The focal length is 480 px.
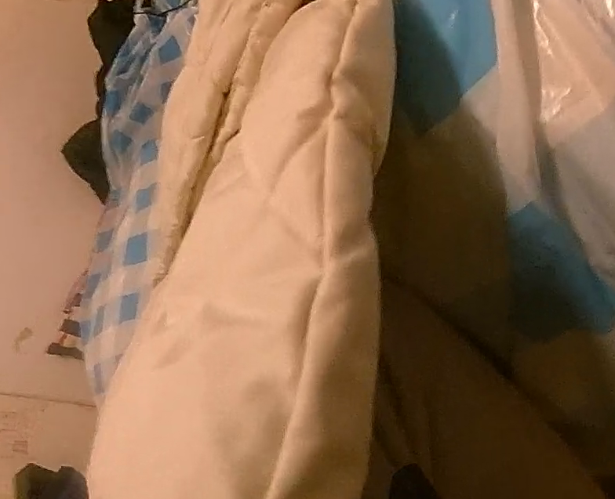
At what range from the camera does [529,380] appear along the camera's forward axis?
19.5 centimetres

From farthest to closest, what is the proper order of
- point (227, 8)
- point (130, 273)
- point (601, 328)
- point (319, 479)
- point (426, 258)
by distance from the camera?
point (130, 273) → point (227, 8) → point (426, 258) → point (601, 328) → point (319, 479)

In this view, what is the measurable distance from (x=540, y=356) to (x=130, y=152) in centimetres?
100.2

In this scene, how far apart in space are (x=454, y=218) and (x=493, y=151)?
33mm

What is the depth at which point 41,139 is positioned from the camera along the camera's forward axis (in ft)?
3.801

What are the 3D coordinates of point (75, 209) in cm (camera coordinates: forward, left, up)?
(112.6, 57.8, 12.1)

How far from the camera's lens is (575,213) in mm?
125

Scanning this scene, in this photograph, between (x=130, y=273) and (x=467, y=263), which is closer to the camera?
(x=467, y=263)

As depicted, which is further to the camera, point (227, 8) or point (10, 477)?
point (10, 477)

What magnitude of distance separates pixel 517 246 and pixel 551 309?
31 mm

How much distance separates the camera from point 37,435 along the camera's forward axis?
907 millimetres

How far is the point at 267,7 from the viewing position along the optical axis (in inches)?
11.39

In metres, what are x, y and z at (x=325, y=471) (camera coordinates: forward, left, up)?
(0.068, -0.003, -0.034)

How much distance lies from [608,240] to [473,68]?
63 mm

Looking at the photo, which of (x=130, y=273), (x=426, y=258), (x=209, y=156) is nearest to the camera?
(x=426, y=258)

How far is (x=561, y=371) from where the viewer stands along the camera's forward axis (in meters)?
0.176

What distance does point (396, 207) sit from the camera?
0.185m

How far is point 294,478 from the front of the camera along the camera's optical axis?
0.065 meters

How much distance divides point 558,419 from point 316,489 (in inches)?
7.51

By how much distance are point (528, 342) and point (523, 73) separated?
0.350 feet

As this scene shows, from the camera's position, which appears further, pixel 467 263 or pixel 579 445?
pixel 579 445

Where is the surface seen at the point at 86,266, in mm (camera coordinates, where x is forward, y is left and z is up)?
(1089, 532, -27)

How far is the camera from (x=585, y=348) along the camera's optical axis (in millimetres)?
156
